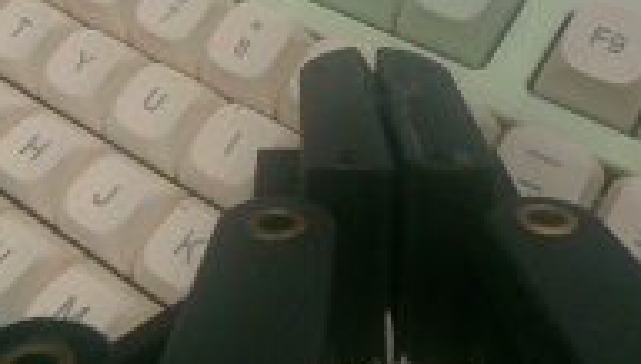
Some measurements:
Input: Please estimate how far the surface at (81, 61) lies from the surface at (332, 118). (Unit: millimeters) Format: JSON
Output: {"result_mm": 72}
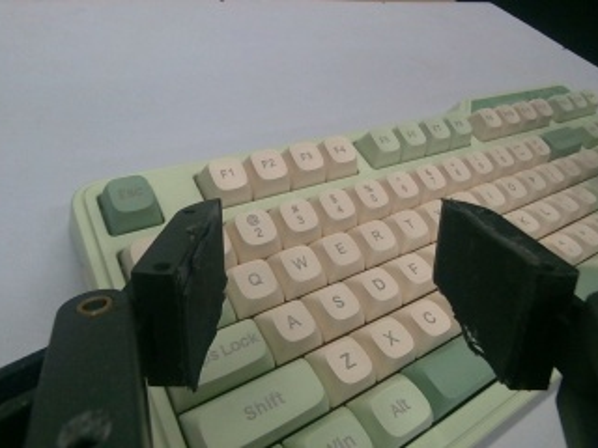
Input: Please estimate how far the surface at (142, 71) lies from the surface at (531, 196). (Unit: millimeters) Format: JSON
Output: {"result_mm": 244}
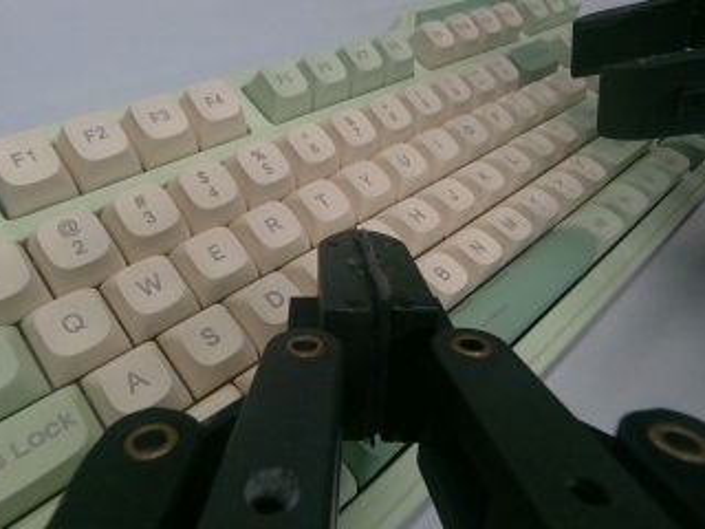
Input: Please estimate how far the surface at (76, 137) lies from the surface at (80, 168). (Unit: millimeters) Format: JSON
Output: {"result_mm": 8}
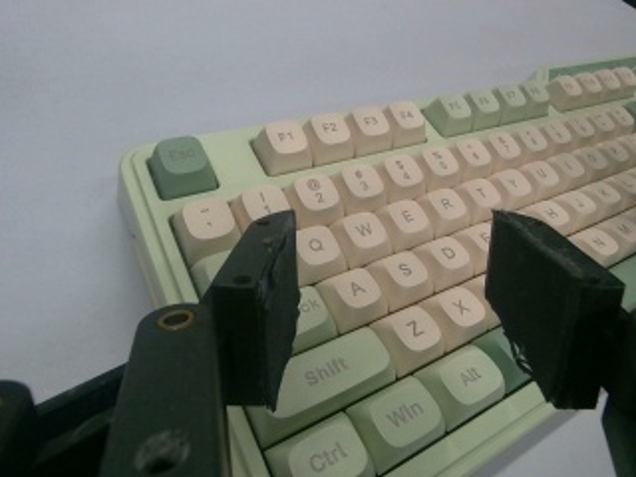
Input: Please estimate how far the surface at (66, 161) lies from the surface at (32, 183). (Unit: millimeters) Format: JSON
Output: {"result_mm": 16}
